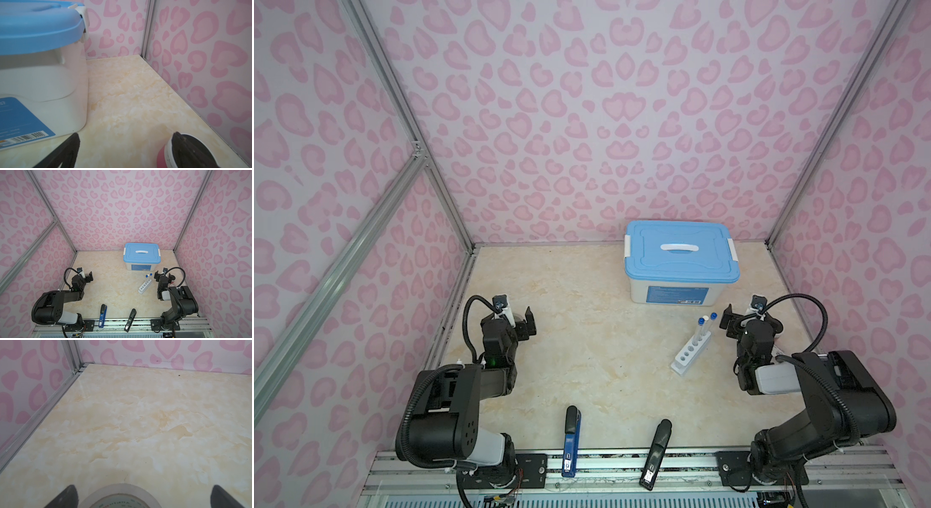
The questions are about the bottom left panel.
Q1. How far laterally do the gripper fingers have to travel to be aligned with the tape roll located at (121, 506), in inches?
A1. 0.9 in left.

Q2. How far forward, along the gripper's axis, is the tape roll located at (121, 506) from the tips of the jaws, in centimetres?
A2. Close to 4.0 cm.

